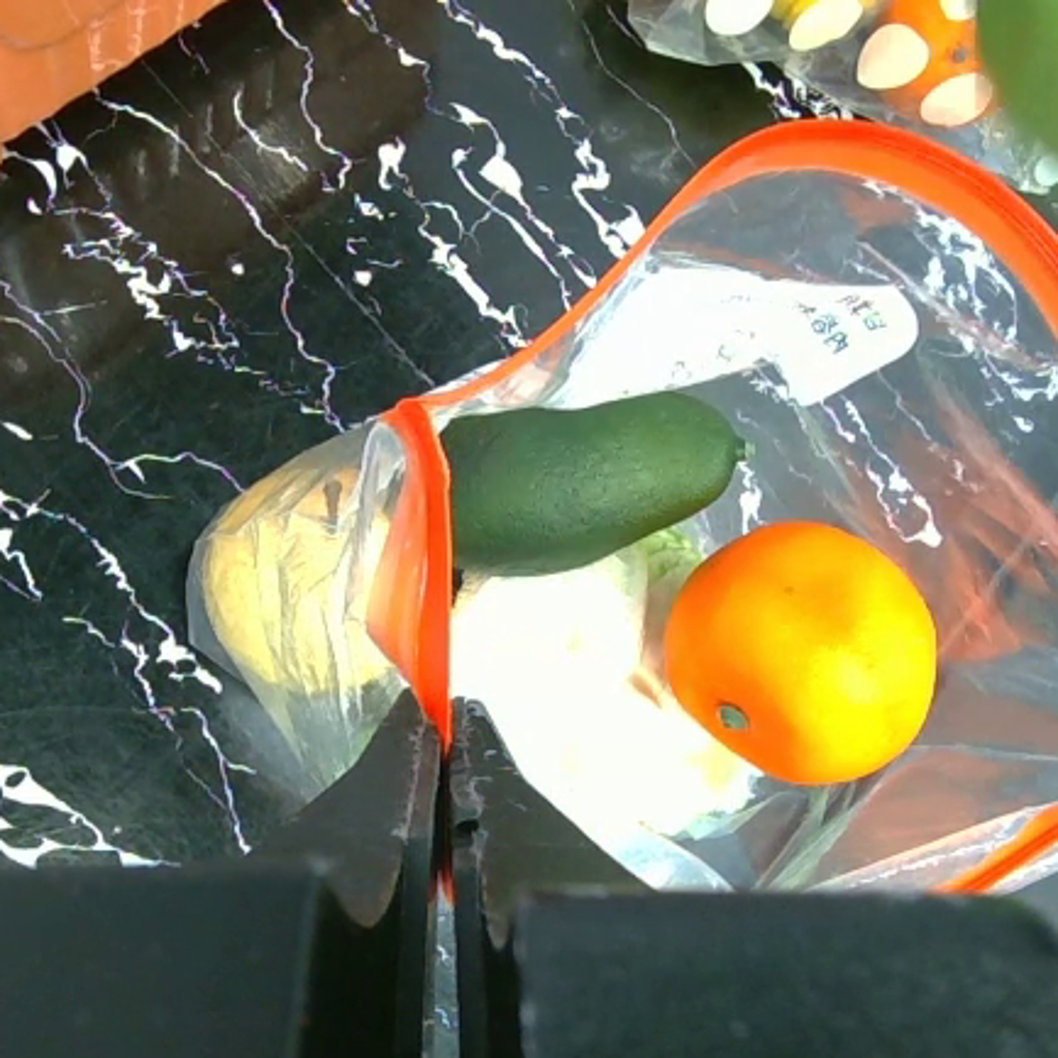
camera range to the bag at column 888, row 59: 408 mm.
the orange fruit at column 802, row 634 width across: 73 mm.
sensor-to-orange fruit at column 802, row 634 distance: 246 mm.
